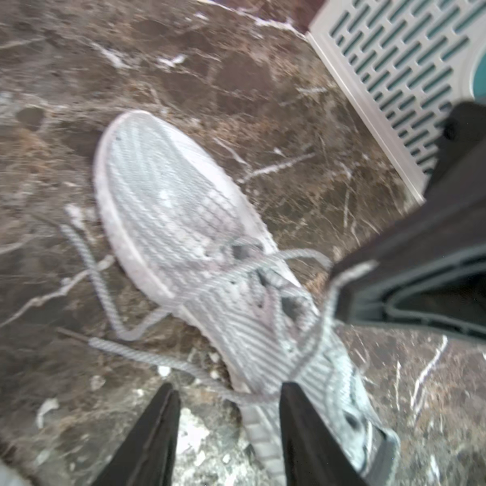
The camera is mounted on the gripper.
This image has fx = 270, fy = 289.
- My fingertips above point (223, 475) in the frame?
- Yes.
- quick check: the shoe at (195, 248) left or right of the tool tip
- Left.
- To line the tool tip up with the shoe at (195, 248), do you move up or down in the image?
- Up.
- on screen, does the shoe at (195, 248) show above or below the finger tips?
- Above.
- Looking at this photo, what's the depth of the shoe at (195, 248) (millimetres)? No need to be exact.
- Approximately 151 mm.
